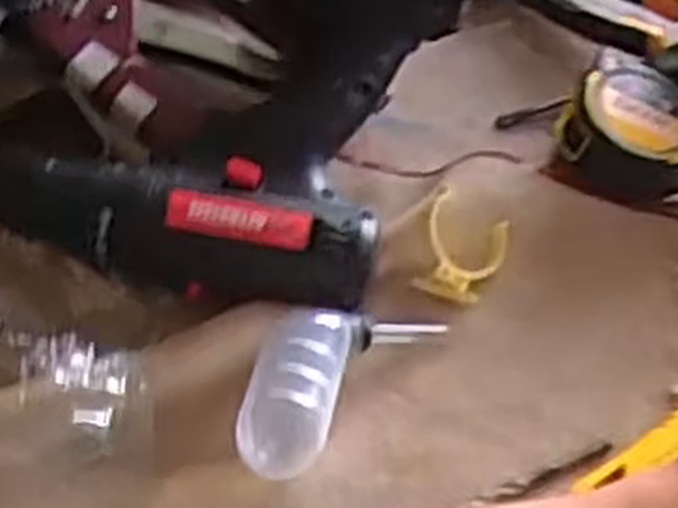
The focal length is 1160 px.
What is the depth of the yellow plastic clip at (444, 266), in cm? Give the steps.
Edge pixels: (452, 190), (415, 288)
Actual size ≈ 4.9 cm
Size in pixels = √((452 − 415)² + (288 − 190)²) = 105 px
Depth = focal length × actual size / size in pixels = 1160 × 4.9 / 105 = 54.1 cm
